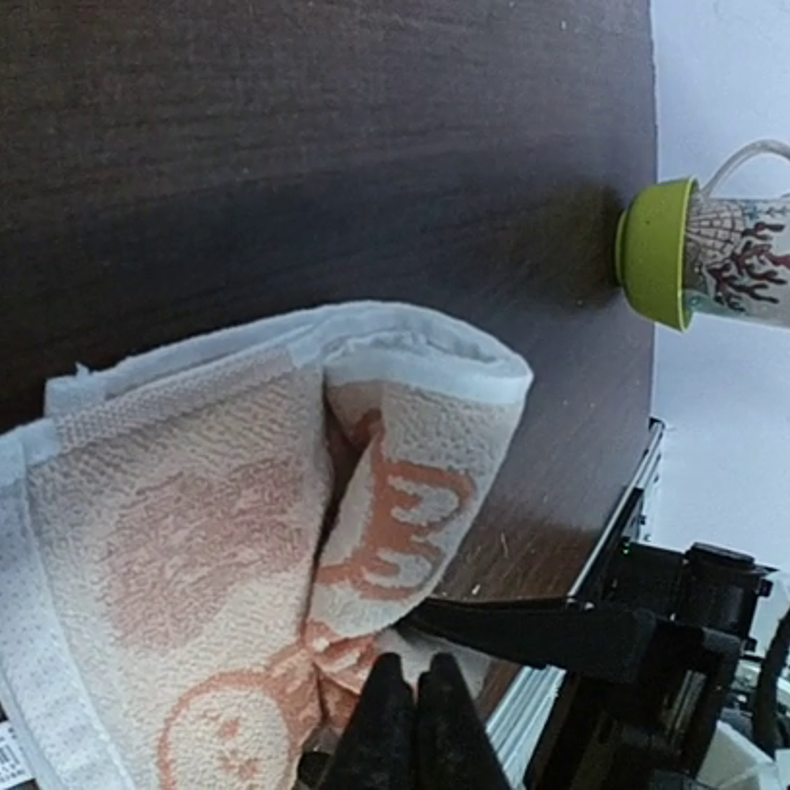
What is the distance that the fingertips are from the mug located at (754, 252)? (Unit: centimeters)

37.3

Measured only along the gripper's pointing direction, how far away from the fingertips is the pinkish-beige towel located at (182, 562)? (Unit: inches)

1.3

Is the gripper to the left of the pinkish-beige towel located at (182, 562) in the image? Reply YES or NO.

NO.

